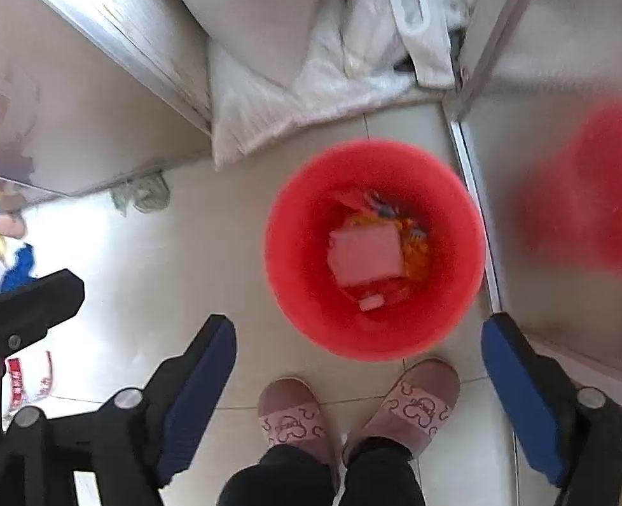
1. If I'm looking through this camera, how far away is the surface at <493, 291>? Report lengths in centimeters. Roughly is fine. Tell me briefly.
The depth of the surface at <493, 291> is 50 centimeters.
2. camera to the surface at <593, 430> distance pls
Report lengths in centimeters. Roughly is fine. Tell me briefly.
The surface at <593, 430> has a depth from the camera of 6 centimeters.
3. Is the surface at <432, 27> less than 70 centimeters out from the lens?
Yes.
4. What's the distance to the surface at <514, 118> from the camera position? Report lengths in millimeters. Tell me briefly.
Relative to the camera, the surface at <514, 118> sits at a depth of 320 millimeters.
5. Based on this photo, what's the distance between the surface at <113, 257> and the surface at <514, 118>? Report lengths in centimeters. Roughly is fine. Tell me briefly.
The straight-line distance between the surface at <113, 257> and the surface at <514, 118> is 73 centimeters.
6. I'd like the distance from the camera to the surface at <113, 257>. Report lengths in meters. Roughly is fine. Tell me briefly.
In this image, the depth of the surface at <113, 257> is roughly 0.71 meters.
